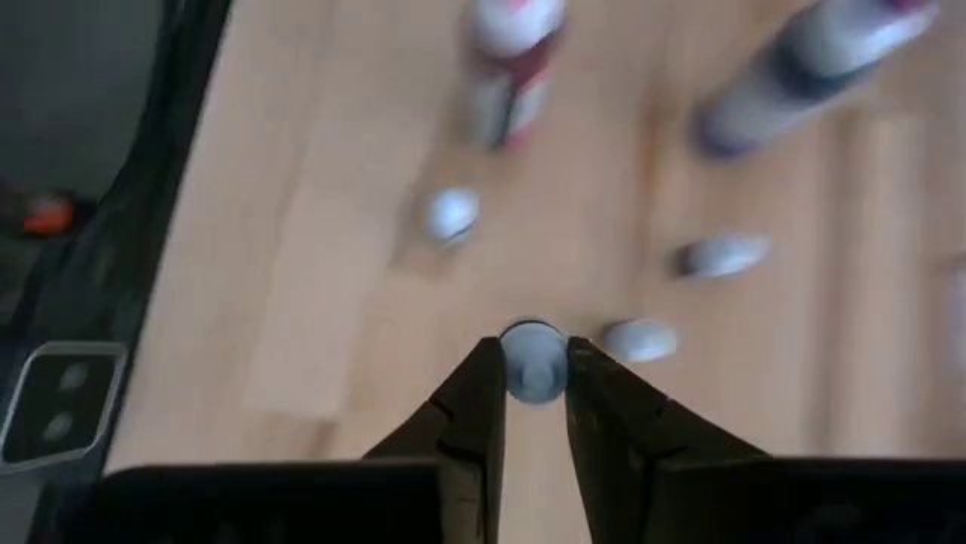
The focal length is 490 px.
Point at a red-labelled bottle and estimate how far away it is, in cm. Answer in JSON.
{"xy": [515, 24], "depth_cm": 15.3}
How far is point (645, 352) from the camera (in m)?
0.193
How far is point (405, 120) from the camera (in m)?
0.241
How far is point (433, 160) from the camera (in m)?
0.239
